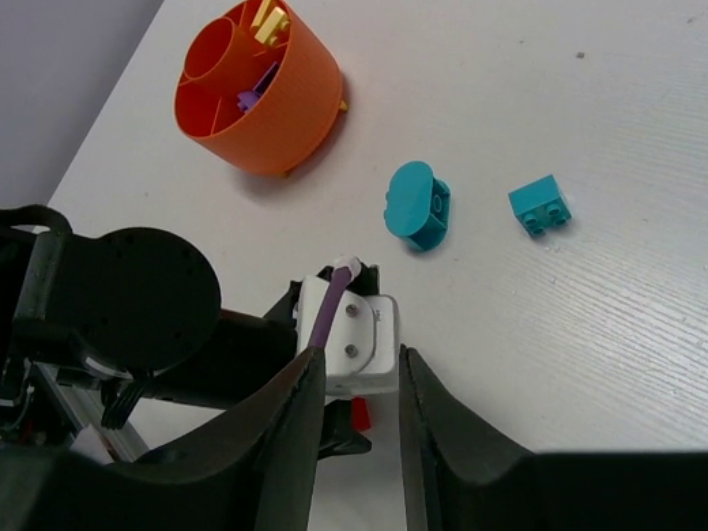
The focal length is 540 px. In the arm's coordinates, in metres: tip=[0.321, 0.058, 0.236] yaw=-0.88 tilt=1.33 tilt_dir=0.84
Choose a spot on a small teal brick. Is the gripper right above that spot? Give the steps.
Small teal brick: pixel (539, 206)
Where the gripper would land: (558, 448)
Gap right in the picture ≈ 0.015 m (measured in the arm's xy plane; from this camera angle, the point appears left of the landing spot)
Gap up in the picture ≈ 0.148 m
Picture right, in the arm's axes = (cos(yaw), sin(yaw)) = (cos(-0.88), sin(-0.88)) = (0.637, -0.771)
Picture up, in the arm's axes = (-sin(yaw), cos(yaw)) = (0.771, 0.637)
Move = gap right · picture right + gap up · picture up = 0.015 · (0.637, -0.771) + 0.148 · (0.771, 0.637) = (0.124, 0.083) m
Goal = tip + move = (0.321, 0.058) + (0.124, 0.083) = (0.445, 0.141) m
Distance to move = √(0.124² + 0.083²) = 0.149 m
Lined up (within 0.02 m)? 0.149 ≥ 0.02, so no
